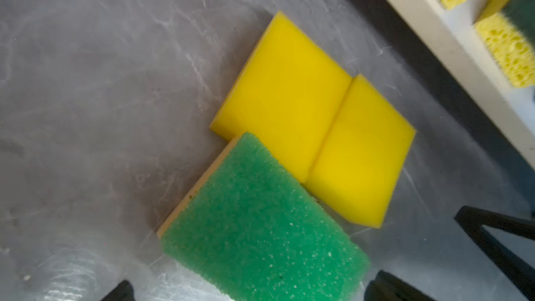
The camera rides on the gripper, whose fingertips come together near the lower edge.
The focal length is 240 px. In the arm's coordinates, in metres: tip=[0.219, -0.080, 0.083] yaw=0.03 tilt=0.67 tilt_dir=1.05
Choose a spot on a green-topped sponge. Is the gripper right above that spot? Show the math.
Green-topped sponge: at (248, 231)
Spot straight below the gripper: (226, 273)
Error right in the picture ≈ 0.011 m
Error up in the picture ≈ 0.019 m
Picture right, in the arm's axes = (cos(yaw), sin(yaw)) = (cos(0.03), sin(0.03)) = (1.000, 0.030)
Picture up, in the arm's axes = (-sin(yaw), cos(yaw)) = (-0.030, 1.000)
Move = error right × picture right + error up × picture up = 0.011 × (1.000, 0.030) + 0.019 × (-0.030, 1.000) = (0.010, 0.019) m
Target = tip + move = (0.219, -0.080) + (0.010, 0.019) = (0.229, -0.061) m
Distance to move = √(0.010² + 0.019²) = 0.021 m
Lined up (within 0.02 m)? 0.021 ≥ 0.02, so no
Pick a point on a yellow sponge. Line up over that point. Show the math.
Yellow sponge: at (356, 169)
Spot straight below the gripper: (226, 273)
Error right in the picture ≈ 0.099 m
Error up in the picture ≈ 0.051 m
Picture right, in the arm's axes = (cos(yaw), sin(yaw)) = (cos(0.03), sin(0.03)) = (1.000, 0.030)
Picture up, in the arm's axes = (-sin(yaw), cos(yaw)) = (-0.030, 1.000)
Move = error right × picture right + error up × picture up = 0.099 × (1.000, 0.030) + 0.051 × (-0.030, 1.000) = (0.097, 0.054) m
Target = tip + move = (0.219, -0.080) + (0.097, 0.054) = (0.316, -0.026) m
Distance to move = √(0.097² + 0.054²) = 0.111 m
Lined up to begin with (within 0.02 m)? 0.111 ≥ 0.02, so no
